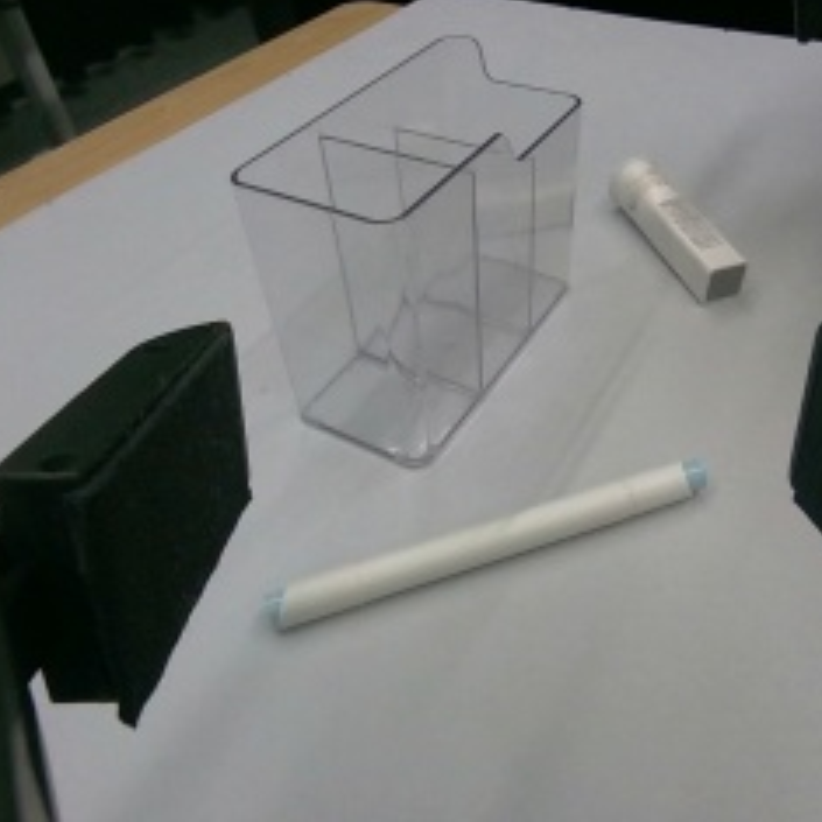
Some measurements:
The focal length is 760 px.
- To set a sponge in the same half of the image as the short white tube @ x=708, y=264, should the robot put it in the right or left half?
- Right.
- If the camera rolled a full turn around its lens axis, which side of the image would the short white tube be on, right or left?
- Right.
